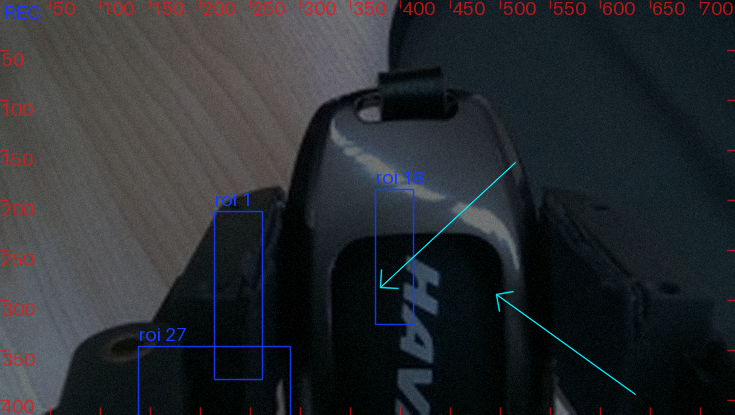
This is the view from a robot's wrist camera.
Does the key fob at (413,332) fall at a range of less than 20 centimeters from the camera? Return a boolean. true
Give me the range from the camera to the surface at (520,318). The distance between the lens and the surface at (520,318) is 8.7 centimeters.
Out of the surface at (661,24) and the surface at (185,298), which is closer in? Of the surface at (661,24) and the surface at (185,298), the lower depth value goes to the surface at (185,298).
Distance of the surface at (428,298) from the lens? The distance from the camera to the surface at (428,298) is 8.8 centimeters.
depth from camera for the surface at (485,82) The surface at (485,82) appears at a camera distance of 25.9 centimeters.
